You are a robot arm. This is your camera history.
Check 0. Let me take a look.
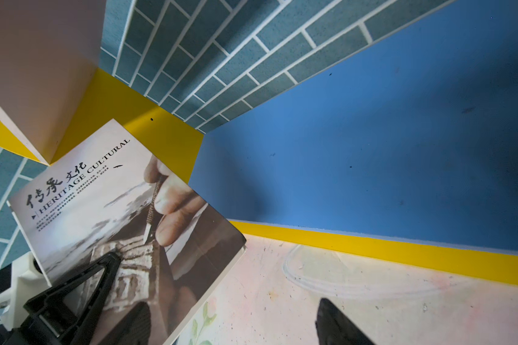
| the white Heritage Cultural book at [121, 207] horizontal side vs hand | Left |
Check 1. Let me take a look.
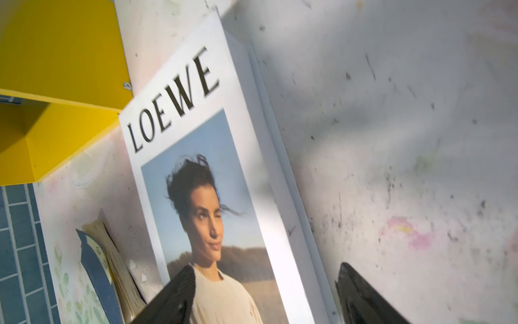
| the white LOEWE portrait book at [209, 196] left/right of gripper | Left |
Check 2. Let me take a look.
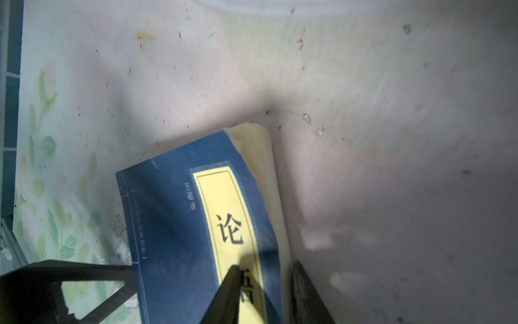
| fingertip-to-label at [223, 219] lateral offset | 1.9 cm left |
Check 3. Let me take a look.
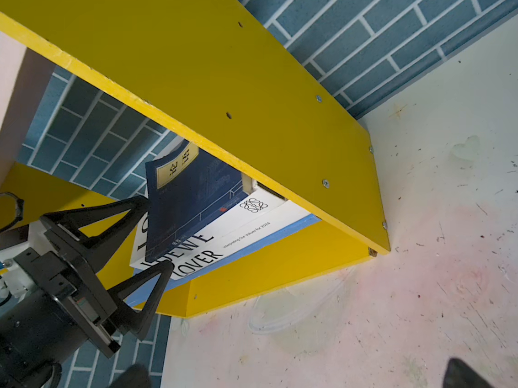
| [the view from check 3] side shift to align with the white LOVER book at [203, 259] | 11.7 cm left |
